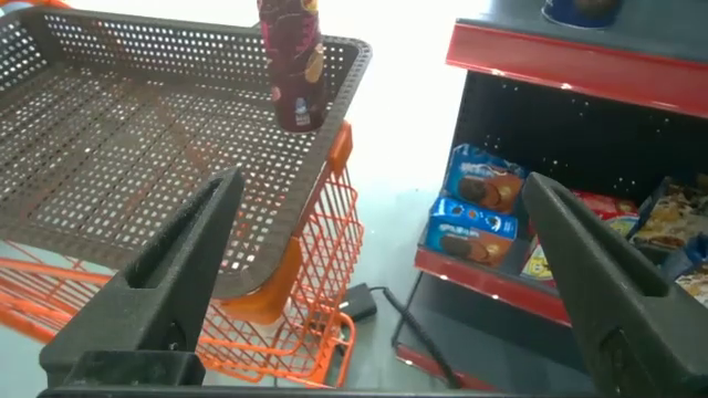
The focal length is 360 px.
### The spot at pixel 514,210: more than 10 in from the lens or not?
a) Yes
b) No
a) Yes

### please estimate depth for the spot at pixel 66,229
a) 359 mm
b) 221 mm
a) 359 mm

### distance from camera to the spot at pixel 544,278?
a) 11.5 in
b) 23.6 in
b) 23.6 in

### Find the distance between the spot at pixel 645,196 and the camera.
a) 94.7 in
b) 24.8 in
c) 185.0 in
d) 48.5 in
b) 24.8 in

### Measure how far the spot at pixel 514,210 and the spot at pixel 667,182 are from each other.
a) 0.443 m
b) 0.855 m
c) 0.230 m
c) 0.230 m

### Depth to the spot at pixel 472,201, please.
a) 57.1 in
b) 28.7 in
b) 28.7 in

